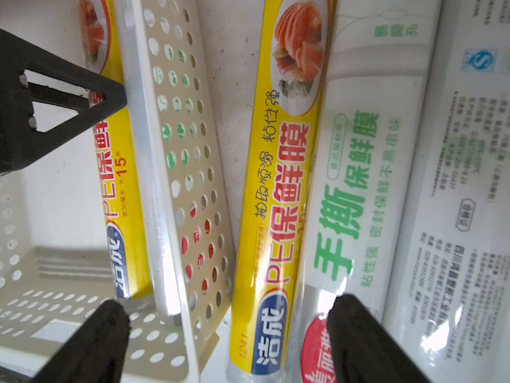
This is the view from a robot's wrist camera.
Question: what's the forward distance to the white perforated basket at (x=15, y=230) from the fingertips along the gripper's axis
Report lengths in millimetres. A rough figure will do. Just the number.
Answer: 180

Question: Camera view: the white perforated basket left or right of the gripper?
Answer: left

